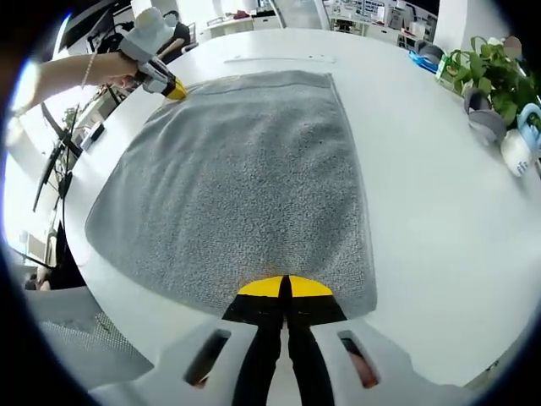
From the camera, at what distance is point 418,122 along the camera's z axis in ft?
0.64

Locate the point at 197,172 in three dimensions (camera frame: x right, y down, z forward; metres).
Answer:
(-0.084, -0.026, 0.168)

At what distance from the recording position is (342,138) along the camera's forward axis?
17.7 centimetres

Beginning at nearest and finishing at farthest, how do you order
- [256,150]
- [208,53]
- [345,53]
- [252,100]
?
[256,150] → [252,100] → [345,53] → [208,53]

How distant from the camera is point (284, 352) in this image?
0.307ft

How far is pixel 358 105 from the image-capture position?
0.21 m

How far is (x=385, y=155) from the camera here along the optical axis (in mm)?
166

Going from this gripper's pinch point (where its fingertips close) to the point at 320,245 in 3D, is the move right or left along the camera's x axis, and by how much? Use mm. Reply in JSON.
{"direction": "right", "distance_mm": 19}

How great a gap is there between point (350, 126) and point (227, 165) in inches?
5.76

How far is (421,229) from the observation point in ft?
0.41

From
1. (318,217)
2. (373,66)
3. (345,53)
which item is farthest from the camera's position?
(345,53)

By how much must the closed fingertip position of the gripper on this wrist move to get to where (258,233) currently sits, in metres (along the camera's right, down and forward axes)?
(-0.028, -0.028, 0.007)

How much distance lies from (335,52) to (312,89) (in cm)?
28.5

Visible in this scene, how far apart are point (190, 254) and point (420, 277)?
19.4 cm

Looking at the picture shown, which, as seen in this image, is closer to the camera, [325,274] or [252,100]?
[325,274]

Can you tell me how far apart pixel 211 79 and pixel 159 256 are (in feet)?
1.12

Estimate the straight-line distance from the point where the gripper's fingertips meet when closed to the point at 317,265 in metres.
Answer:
0.02

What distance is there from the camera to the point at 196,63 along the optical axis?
417 millimetres

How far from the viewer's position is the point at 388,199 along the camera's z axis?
0.14m

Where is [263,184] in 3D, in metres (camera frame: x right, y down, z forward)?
(-0.014, -0.012, 0.155)

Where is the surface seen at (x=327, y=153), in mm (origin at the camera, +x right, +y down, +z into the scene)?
(46, -44, 166)

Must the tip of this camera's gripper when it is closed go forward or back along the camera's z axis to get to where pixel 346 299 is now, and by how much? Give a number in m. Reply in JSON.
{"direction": "back", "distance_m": 0.021}

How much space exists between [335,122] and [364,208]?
11.0 cm

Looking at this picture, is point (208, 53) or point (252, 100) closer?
point (252, 100)

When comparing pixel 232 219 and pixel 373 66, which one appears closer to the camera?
pixel 232 219

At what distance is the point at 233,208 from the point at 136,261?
124 millimetres

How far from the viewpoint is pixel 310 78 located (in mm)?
248
